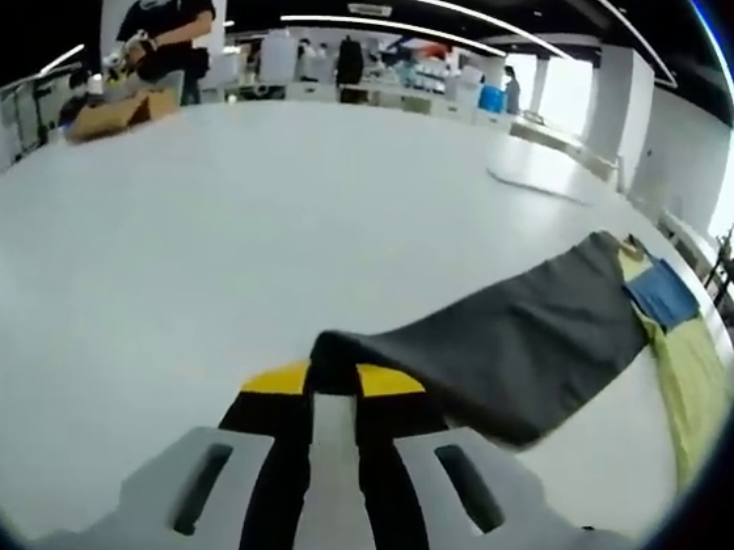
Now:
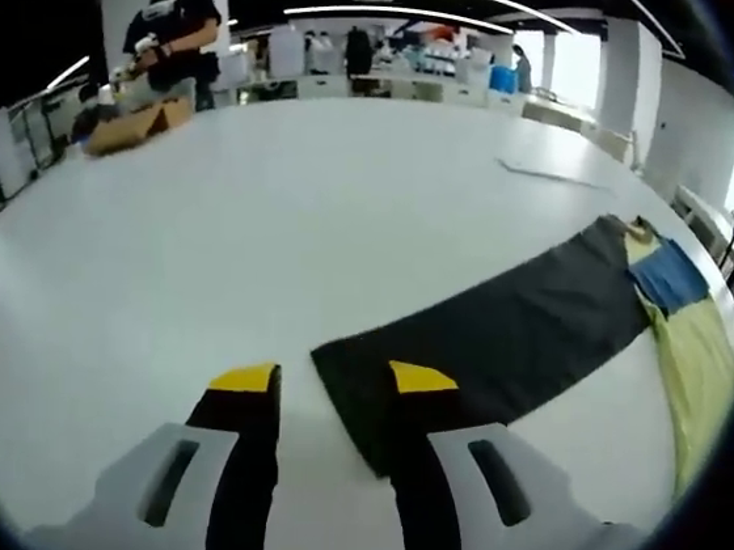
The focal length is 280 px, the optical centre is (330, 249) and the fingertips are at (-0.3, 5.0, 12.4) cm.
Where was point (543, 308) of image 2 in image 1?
[544, 320]
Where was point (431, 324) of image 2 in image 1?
[438, 331]
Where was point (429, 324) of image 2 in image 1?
[436, 331]
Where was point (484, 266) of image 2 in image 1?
[476, 277]
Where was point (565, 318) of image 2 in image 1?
[567, 332]
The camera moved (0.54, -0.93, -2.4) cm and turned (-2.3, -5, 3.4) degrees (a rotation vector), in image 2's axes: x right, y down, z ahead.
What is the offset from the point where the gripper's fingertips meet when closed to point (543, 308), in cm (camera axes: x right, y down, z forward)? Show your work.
Same point in image 1: (544, 320)
Lens distortion: too large to triangulate
Depth ≈ 16.1 cm
Right of the camera ≈ 15.9 cm
Down from the camera ≈ 4.4 cm
From the fingertips = (right, down, depth) - fingertips = (15.9, 4.4, 16.1) - (-0.3, 5.0, 12.4) = (16.2, -0.6, 3.7) cm
Between the fingers? no
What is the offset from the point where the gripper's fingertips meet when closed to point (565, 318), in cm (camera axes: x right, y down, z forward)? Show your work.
Same point in image 1: (567, 332)
Lens distortion: too large to triangulate
Depth ≈ 15.2 cm
Right of the camera ≈ 18.0 cm
Down from the camera ≈ 5.3 cm
From the fingertips = (right, down, depth) - fingertips = (18.0, 5.3, 15.2) - (-0.3, 5.0, 12.4) = (18.3, 0.3, 2.8) cm
Between the fingers? no
